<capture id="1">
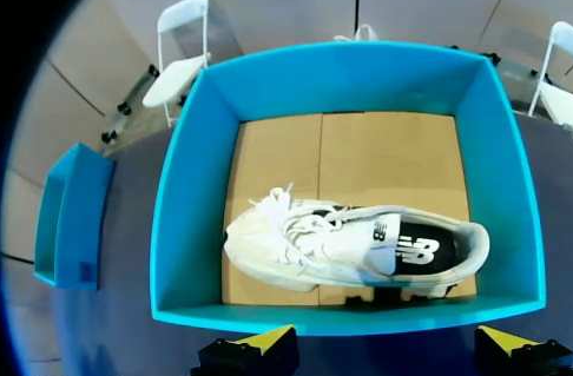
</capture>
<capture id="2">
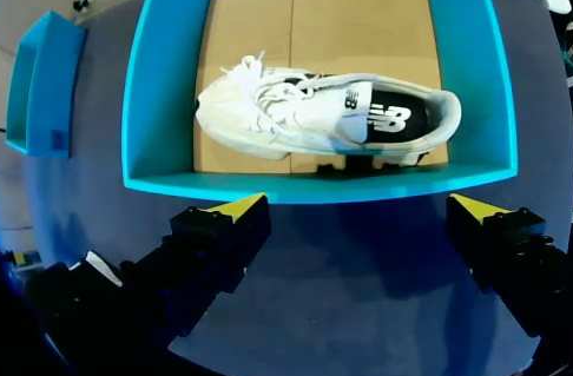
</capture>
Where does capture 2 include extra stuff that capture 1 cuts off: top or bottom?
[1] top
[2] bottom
2
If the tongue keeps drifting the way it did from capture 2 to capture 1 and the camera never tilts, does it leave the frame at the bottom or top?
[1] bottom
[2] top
1
